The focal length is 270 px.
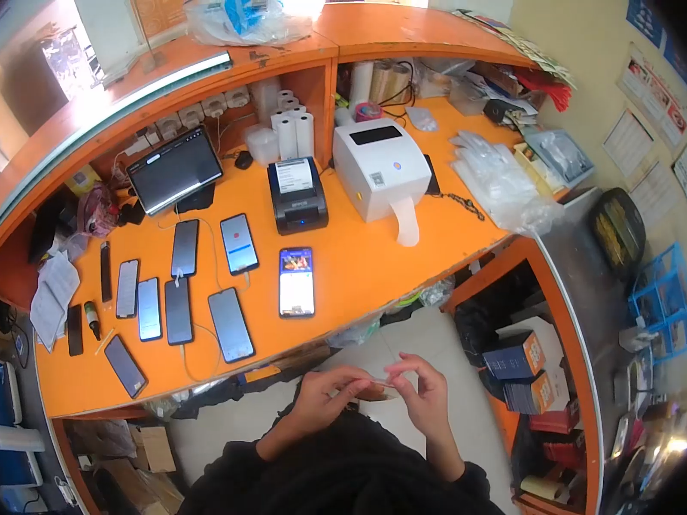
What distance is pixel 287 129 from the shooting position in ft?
2.06

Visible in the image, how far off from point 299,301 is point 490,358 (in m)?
1.05

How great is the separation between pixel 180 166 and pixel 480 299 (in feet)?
4.67

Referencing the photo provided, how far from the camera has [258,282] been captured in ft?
1.92

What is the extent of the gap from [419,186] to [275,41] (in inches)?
17.65

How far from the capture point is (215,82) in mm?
343

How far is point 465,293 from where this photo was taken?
106.8cm

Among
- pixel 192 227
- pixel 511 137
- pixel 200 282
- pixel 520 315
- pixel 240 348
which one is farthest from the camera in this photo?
pixel 520 315

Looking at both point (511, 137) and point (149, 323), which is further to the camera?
point (511, 137)

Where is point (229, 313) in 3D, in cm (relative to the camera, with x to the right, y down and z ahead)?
(-25.0, 12.5, 53.9)

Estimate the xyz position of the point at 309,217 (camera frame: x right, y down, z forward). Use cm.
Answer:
(-8.1, -9.6, 62.8)

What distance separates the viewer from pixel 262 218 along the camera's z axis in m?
0.65

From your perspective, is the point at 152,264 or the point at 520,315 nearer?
the point at 152,264

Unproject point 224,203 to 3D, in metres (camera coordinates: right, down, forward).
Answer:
(-0.324, -0.149, 0.665)

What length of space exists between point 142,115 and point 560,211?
44.49 inches

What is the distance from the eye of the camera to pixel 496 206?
0.70 m

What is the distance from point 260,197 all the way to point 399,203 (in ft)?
1.20

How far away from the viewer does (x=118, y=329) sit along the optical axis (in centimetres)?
49.0

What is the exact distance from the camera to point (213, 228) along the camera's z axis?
0.63m

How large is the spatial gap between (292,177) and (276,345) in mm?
382

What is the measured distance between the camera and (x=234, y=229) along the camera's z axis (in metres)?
0.64

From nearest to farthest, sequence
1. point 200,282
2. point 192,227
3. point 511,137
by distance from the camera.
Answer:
point 200,282
point 192,227
point 511,137

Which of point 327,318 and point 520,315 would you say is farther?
point 520,315
